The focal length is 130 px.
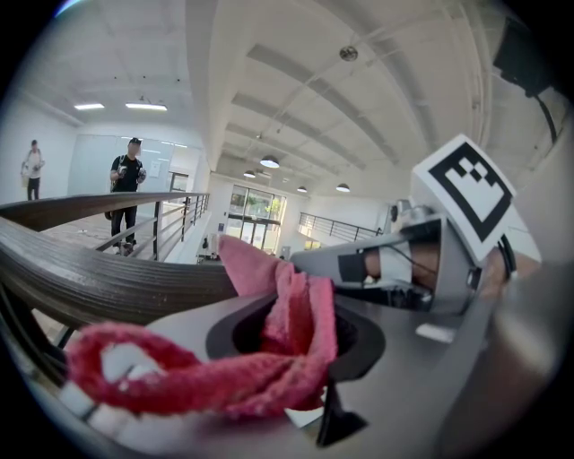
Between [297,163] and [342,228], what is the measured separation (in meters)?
3.76

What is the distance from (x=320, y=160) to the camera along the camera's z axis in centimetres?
552.0

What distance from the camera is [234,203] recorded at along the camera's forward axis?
6.84 m

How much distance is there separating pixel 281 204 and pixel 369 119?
5938 mm

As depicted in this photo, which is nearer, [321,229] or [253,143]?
[253,143]

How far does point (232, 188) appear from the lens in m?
6.57

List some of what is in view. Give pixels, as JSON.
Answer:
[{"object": "handrail", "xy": [108, 287]}, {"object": "cloth", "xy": [287, 305]}]

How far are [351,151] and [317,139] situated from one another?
4.725ft

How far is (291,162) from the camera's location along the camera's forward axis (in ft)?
20.26

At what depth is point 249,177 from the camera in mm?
6667

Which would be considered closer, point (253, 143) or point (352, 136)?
point (352, 136)

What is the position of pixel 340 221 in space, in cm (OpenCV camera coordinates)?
(241.3, -4.3, 610.3)

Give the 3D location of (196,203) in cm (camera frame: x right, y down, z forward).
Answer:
(-228.0, -46.6, 293.2)

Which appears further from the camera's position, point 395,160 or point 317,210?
point 317,210

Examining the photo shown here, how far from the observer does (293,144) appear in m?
4.66

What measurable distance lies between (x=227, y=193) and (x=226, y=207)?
29.49 inches

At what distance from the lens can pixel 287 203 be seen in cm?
767.0

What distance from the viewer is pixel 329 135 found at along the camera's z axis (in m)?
3.76
